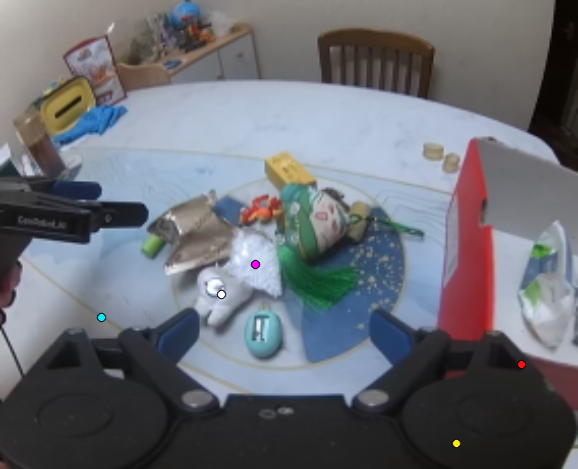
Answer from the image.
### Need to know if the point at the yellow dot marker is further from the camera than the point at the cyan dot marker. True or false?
False.

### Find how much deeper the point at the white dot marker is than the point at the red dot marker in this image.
196 mm.

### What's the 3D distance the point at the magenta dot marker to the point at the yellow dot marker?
243 mm.

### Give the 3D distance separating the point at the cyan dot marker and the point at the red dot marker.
353 mm.

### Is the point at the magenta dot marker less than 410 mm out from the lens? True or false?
True.

